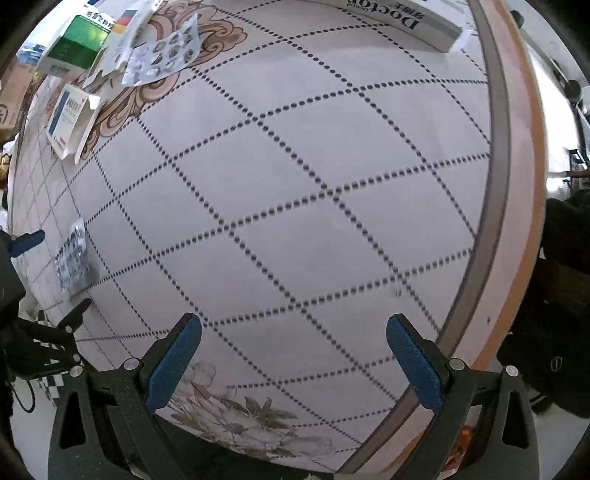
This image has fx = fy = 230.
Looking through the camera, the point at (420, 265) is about 120 millimetres away.
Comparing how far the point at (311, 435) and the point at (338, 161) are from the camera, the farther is the point at (311, 435).
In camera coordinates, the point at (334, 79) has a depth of 114 millimetres.
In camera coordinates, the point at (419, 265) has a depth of 121 millimetres.
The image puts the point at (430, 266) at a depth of 119 millimetres.
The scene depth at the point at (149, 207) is 141 millimetres.
